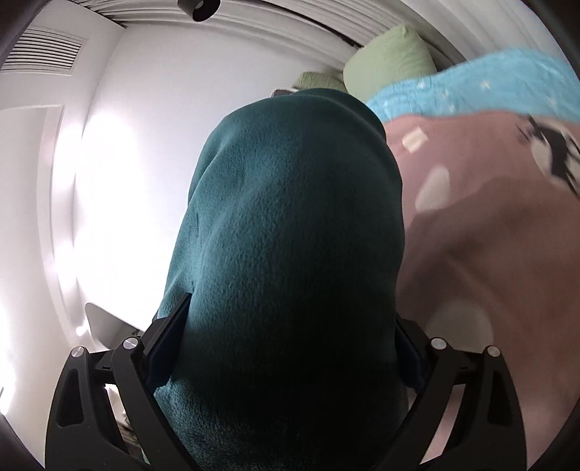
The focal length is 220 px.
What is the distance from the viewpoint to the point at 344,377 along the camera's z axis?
71 millimetres

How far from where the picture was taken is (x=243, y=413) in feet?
0.21

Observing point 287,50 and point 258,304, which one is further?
point 287,50

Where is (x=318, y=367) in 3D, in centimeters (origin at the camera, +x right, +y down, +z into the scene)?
(1.2, 4.9, 7.2)

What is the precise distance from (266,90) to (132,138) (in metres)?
1.00

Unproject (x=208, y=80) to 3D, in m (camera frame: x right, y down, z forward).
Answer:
(-0.512, -1.025, 1.133)

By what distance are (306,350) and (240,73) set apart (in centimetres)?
155.5

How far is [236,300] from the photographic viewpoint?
8.0 centimetres

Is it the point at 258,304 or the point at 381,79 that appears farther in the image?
the point at 381,79

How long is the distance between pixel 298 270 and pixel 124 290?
2.25m

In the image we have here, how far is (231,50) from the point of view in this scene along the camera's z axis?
106.3 centimetres

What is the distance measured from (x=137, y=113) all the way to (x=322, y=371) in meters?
1.78

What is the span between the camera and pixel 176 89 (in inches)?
44.47

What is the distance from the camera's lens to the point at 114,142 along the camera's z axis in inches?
46.61

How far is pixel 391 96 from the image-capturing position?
1.448 feet

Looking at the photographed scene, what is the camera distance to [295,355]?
73 mm

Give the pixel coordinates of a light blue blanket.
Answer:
[471, 83]

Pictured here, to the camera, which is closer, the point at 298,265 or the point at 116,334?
the point at 298,265
